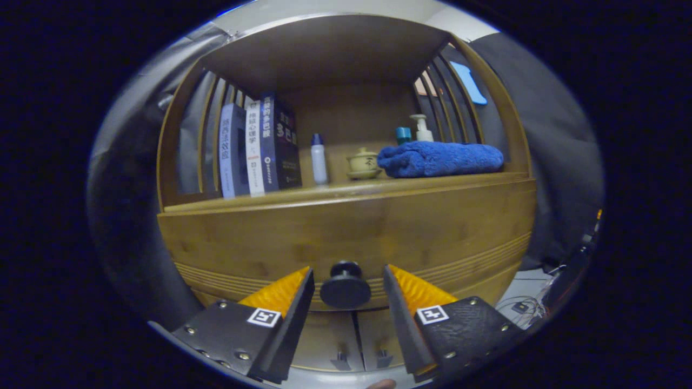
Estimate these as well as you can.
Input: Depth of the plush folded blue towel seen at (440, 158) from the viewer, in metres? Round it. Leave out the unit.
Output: 0.19
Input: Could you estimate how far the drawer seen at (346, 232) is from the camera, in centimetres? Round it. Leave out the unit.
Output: 14
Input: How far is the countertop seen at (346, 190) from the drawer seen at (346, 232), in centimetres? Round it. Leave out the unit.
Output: 4
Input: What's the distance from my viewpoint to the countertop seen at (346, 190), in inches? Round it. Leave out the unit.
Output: 6
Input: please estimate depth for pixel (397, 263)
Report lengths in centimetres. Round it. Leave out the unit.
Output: 15
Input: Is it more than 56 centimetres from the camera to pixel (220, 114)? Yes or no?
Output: No.
